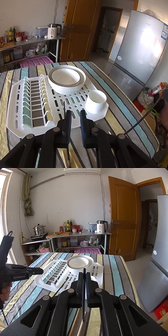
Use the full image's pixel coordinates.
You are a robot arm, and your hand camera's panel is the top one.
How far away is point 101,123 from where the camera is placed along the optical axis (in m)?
0.30

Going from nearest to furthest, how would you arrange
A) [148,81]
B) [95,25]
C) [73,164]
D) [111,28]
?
[73,164] → [148,81] → [95,25] → [111,28]

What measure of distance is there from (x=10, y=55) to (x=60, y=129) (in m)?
1.58

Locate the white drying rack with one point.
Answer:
(21, 125)

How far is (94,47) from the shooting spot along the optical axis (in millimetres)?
3256

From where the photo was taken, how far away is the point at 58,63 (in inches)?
22.15

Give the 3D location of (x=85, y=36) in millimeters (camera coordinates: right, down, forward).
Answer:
(48, -989, 1626)

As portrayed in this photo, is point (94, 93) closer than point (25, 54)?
Yes

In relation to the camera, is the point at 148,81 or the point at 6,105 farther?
the point at 148,81

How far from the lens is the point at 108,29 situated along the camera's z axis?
3258mm

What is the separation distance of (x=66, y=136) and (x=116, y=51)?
3.04 metres

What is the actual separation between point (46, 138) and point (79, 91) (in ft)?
1.11

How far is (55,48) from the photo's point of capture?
4.485 feet

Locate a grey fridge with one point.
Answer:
(138, 55)

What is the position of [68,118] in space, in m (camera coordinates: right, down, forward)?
(-0.018, 0.040, 0.096)

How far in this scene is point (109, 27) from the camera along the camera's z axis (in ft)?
10.50

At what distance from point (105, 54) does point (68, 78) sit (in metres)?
3.50

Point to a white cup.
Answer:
(96, 101)

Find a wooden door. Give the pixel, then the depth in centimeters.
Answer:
(77, 26), 134.6 centimeters

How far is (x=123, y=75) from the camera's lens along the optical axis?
1010mm

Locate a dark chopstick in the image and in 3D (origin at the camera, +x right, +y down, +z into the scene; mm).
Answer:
[64, 107], at (-69, 81, 291)

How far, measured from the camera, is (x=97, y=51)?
3.44 metres
